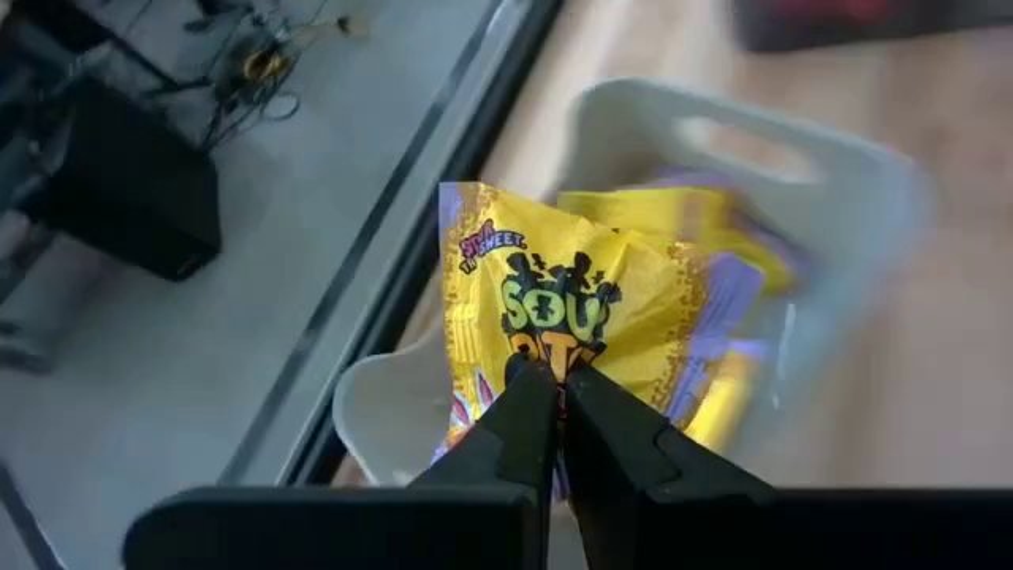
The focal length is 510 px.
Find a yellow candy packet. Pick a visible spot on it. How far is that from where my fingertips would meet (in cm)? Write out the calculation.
Where the fingertips would meet: pixel (558, 379), depth ≈ 11.0 cm
Yellow candy packet: pixel (575, 292), depth ≈ 11.2 cm
Forward = object depth − fingertip depth = 11.2 − 11.0 = 0.2 cm
Right of the fingertips ≈ 0.4 cm
Down from the fingertips ≈ -1.9 cm
Straight-line distance = √(forward² + right² + down²) = √(0.2² + 0.4² + (-1.9)²) = 2.0 cm
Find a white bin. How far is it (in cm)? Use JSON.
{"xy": [849, 212], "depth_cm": 18.3}
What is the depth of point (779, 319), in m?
0.225
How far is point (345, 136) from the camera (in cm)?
206.3
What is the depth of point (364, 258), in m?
1.718
